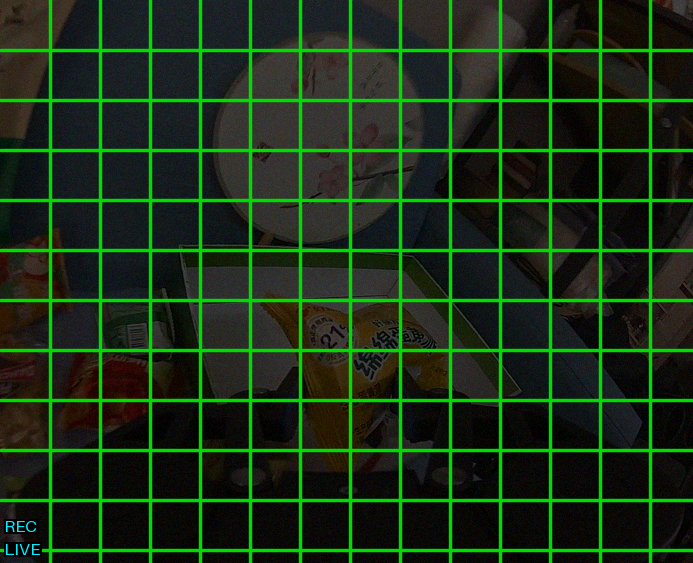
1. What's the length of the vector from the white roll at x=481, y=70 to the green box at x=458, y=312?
Approximately 33.8 cm.
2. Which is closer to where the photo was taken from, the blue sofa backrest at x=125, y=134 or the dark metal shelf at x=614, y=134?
The blue sofa backrest.
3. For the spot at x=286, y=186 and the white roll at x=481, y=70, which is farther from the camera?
The white roll at x=481, y=70.
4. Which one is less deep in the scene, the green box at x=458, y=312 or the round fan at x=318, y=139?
The round fan.
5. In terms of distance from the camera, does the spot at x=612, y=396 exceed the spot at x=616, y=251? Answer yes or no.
No.
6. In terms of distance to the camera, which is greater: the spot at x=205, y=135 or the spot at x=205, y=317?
The spot at x=205, y=317.
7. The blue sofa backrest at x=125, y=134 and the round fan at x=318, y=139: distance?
Approximately 16.5 cm.
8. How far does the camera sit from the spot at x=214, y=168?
Approximately 26.1 cm.
